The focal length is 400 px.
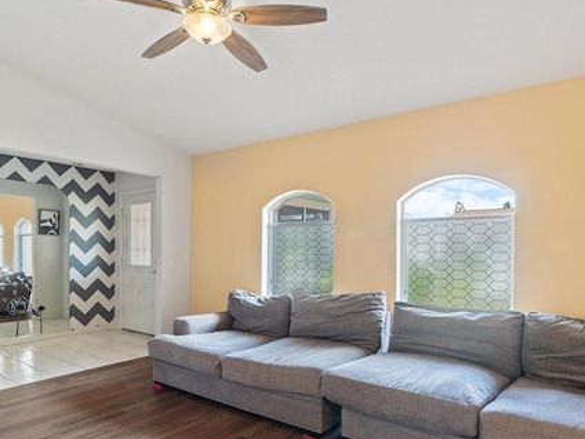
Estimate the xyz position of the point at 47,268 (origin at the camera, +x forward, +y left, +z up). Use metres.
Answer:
(6.21, 3.78, -0.78)

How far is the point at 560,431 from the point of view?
5.61 feet

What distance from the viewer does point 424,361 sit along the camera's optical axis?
2641mm

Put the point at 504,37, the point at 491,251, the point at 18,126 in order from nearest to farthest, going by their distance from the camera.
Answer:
the point at 504,37 → the point at 491,251 → the point at 18,126

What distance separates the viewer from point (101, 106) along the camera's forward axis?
14.7ft

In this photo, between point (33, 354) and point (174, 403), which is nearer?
point (174, 403)

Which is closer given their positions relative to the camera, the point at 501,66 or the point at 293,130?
the point at 501,66

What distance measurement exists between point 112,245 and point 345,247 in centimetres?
405

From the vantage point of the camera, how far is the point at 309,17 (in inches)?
87.9

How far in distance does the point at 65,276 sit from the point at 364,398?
5.59 metres

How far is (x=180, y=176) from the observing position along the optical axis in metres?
5.32

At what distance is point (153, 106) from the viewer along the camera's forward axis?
430cm

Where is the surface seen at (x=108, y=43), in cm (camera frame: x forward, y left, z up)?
(337, 146, 138)

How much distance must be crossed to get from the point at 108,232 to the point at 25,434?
3.98 meters

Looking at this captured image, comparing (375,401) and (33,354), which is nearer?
(375,401)

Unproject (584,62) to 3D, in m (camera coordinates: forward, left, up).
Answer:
(2.78, -1.96, 1.04)

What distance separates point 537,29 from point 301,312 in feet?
8.71

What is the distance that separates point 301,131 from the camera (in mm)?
4324

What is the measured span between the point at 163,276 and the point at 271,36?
10.7 ft

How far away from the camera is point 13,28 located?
10.9 ft

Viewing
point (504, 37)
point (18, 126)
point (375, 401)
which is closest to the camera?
point (375, 401)

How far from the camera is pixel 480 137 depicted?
129 inches

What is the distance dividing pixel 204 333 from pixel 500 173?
2.87 m
